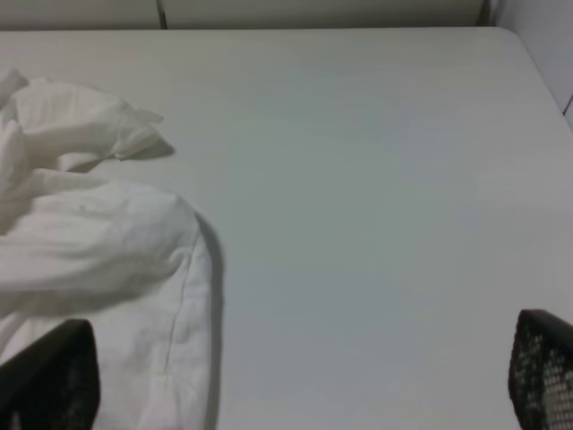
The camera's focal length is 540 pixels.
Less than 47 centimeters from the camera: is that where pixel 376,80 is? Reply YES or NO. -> NO
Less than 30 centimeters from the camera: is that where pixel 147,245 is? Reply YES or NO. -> NO
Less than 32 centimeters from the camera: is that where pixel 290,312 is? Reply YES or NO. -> NO
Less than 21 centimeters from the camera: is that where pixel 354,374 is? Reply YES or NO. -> NO
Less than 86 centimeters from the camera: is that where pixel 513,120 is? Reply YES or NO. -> YES
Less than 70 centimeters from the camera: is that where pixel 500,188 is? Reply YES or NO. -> YES
